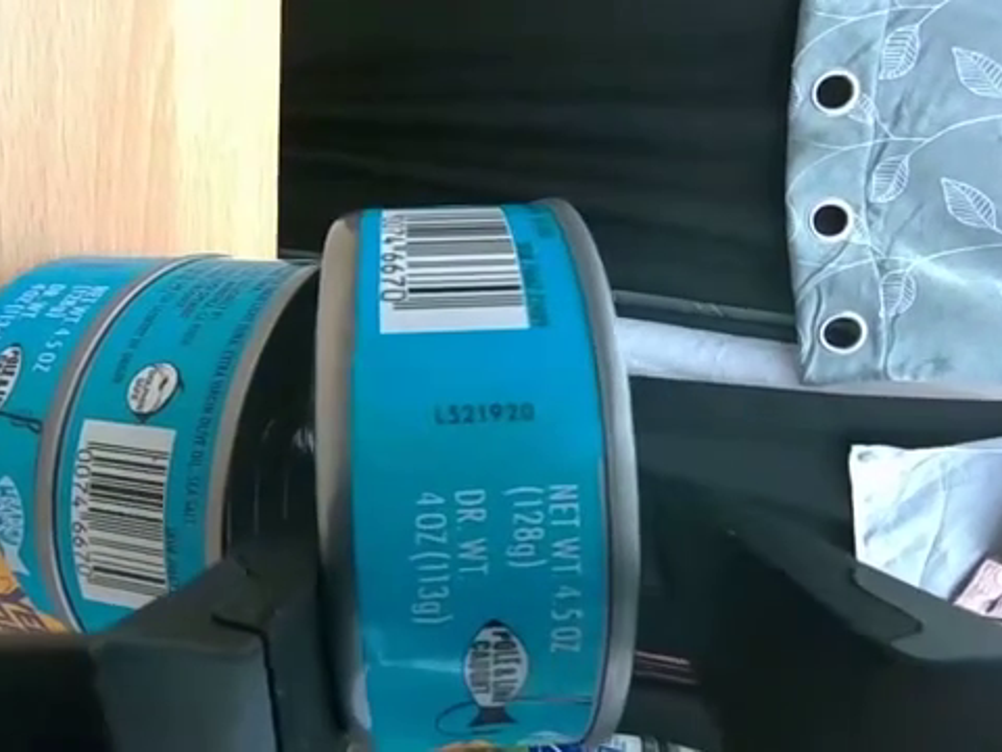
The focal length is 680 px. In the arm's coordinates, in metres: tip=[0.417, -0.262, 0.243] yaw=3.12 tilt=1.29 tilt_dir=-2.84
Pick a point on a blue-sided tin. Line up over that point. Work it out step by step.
Blue-sided tin: pixel (476, 466)
Where the gripper would land: (44, 460)
Offset right in the picture ≈ -0.028 m, ignoring height (the point only appears right of the landing spot because of the viewpoint)
Offset up in the picture ≈ 0.008 m
Picture right, in the arm's axes = (cos(yaw), sin(yaw)) = (cos(3.12), sin(3.12)) = (-1.000, 0.022)
Picture up, in the arm's axes = (-sin(yaw), cos(yaw)) = (-0.022, -1.000)
Move = offset right × picture right + offset up × picture up = -0.028 × (-1.000, 0.022) + 0.008 × (-0.022, -1.000) = (0.028, -0.009) m
Goal = tip + move = (0.417, -0.262) + (0.028, -0.009) = (0.445, -0.271) m
Distance to move = √(0.028² + (-0.009)²) = 0.029 m
Lined up before the move (within 0.02 m)? 0.029 ≥ 0.02, so no
